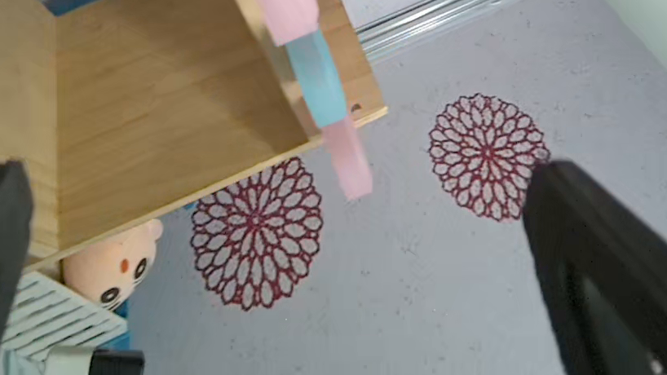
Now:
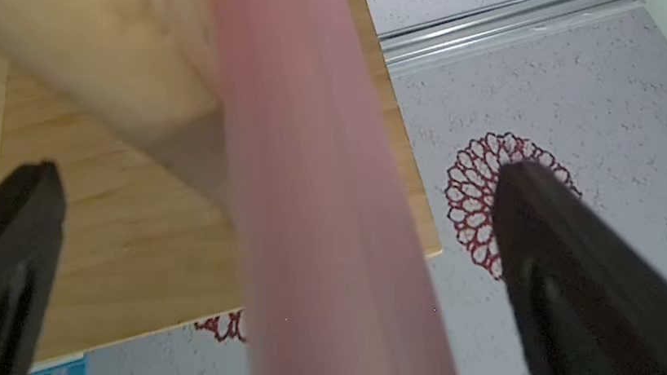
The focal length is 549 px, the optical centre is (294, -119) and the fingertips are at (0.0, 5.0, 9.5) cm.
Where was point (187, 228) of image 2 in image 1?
[207, 126]
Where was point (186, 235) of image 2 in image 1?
[207, 130]
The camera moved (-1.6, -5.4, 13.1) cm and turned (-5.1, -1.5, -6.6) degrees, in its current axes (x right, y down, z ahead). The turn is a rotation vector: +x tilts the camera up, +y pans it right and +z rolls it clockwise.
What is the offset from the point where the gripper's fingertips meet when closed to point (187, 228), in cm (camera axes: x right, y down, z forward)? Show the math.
Same point in image 1: (207, 126)
Lens distortion: small
Without the rotation = (207, 126) rotated by (5.1, 1.5, 6.6) degrees = (201, 58)
Parallax in y = 58 - 228 = -170 px
Pixels from centre = 58 - (-119) = 177 px
Depth = (focal length * move down - pixels from centre * move ahead) / parallax = (549 * (-5.4) - 177 * 13.1) / (-170) = (-2964.6 - 2318.7) / (-170) = -5283.3 / (-170) = 31.1 cm
Right of the camera: about -6.0 cm
Down from the camera: about 18.5 cm
Offset = (right, down, depth) - fingertips = (-6.0, 18.5, 31.1) - (0.0, 5.0, 9.5) = (-6.0, 13.5, 21.6) cm
Between the fingers? no
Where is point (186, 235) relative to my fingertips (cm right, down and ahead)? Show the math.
Same point in image 1: (207, 130)
Lens distortion: small
Without the rotation = (207, 130) rotated by (5.1, 1.5, 6.6) degrees = (200, 62)
Parallax in y = 62 - 235 = -173 px
Pixels from centre = 62 - (-119) = 181 px
Depth = (focal length * move down - pixels from centre * move ahead) / parallax = (549 * (-5.4) - 181 * 13.1) / (-173) = (-2964.6 - 2371.1) / (-173) = -5335.7 / (-173) = 30.8 cm
Right of the camera: about -6.0 cm
Down from the camera: about 18.6 cm
Offset = (right, down, depth) - fingertips = (-6.0, 18.6, 30.8) - (0.0, 5.0, 9.5) = (-6.0, 13.6, 21.3) cm
Between the fingers? no
